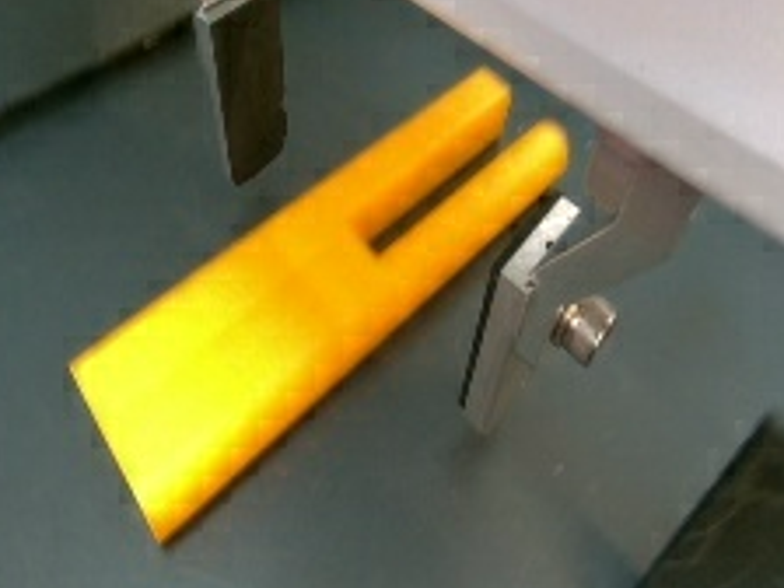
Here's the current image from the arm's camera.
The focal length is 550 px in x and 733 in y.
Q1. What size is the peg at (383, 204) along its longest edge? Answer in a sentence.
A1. I'd guess 14.8cm.

